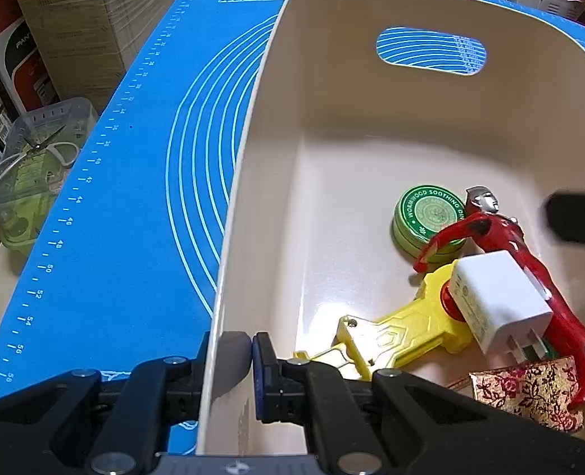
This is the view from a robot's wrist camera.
Find how much deeper the green tin at <429, 215> is than the yellow toy at <401, 330> in this image. In metres, please. Format: JSON
=> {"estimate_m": 0.050}
Where along the depth axis is the beige bin at <350, 112>, counting from the camera? In metres, please. Format: JSON
=> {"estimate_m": 0.299}
Estimate the true distance between the yellow toy at <401, 330> and the blue mat at <137, 190>. In metres, please. Format: JSON
=> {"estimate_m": 0.201}
Pick the farther one: the patterned red box at <525, 392> or the blue mat at <137, 190>. Format: JSON
=> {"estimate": "blue mat"}
